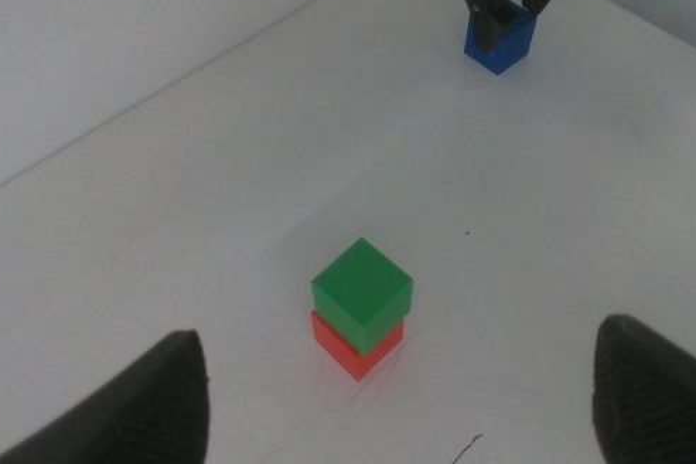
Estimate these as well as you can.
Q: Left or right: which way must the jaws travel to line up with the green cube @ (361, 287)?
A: left
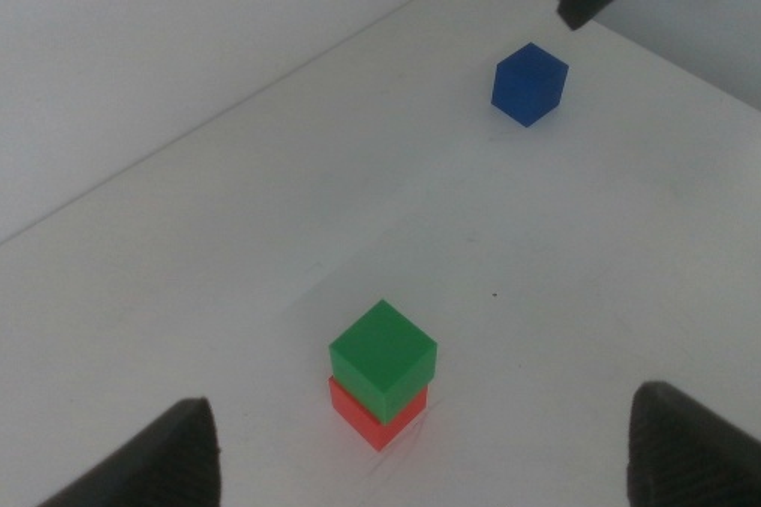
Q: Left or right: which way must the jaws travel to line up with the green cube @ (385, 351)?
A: left
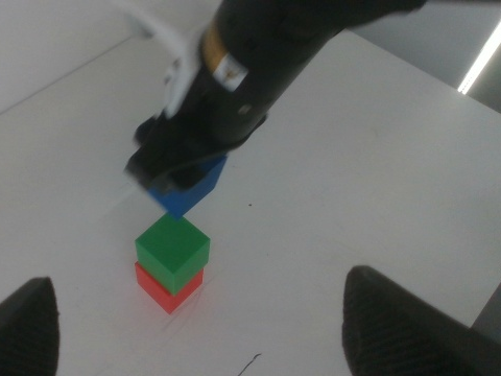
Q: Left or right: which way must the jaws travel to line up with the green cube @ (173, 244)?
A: left
